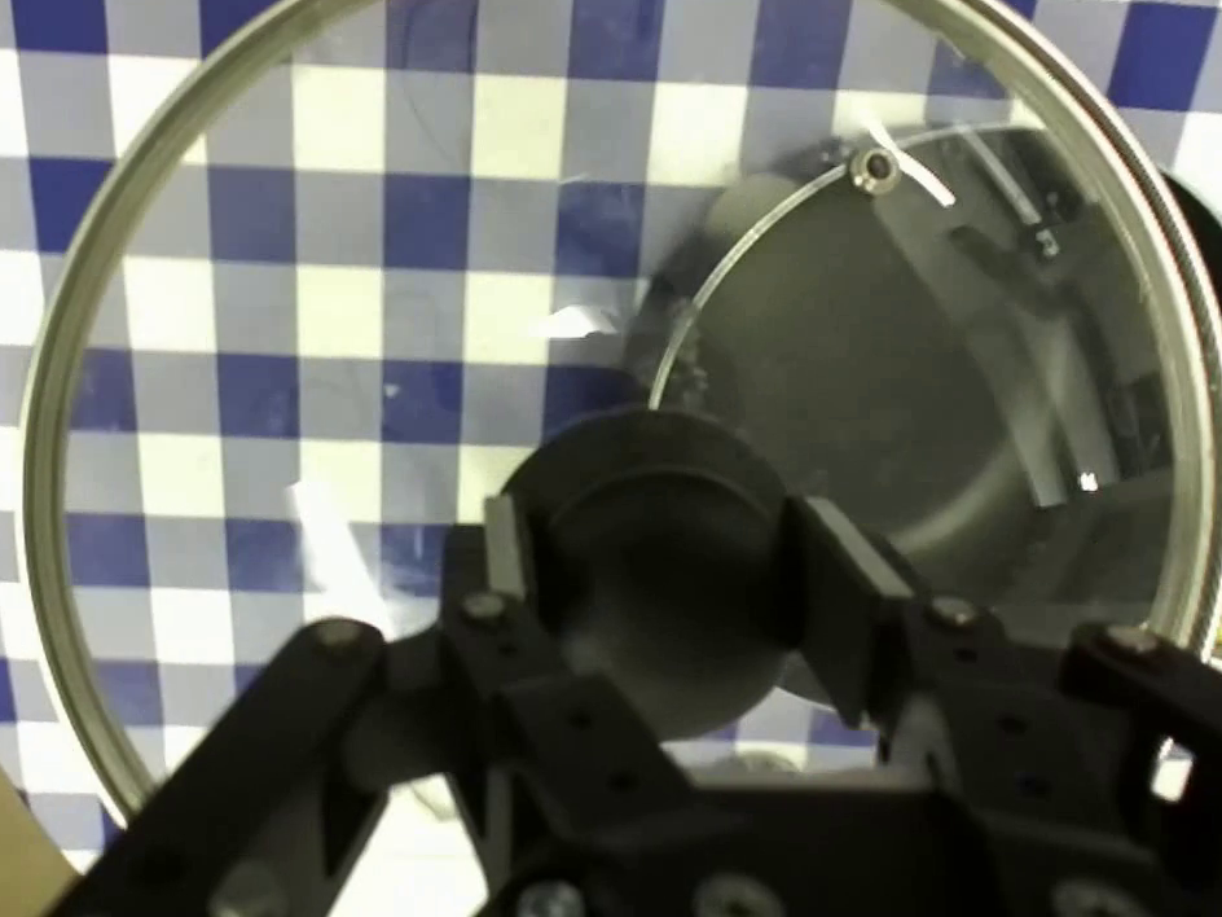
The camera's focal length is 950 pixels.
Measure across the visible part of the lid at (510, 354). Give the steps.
Actual span ~ 24.2 cm
Opposite edges: (26, 430), (1190, 248)
Apparent span = sqrt((1190 - 26)**2 + (430 - 248)**2) = 1178 px
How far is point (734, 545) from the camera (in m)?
0.153
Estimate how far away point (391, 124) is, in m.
0.431
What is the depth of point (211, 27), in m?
0.417
